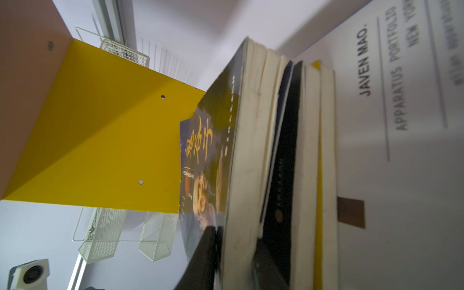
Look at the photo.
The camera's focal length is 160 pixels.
the black book @ x=286, y=176 range from camera = 9 cm
fingertip-to-big white book @ x=402, y=176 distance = 9 cm
the black book @ x=286, y=176 horizontal offset from tool tip = 3 cm to the right
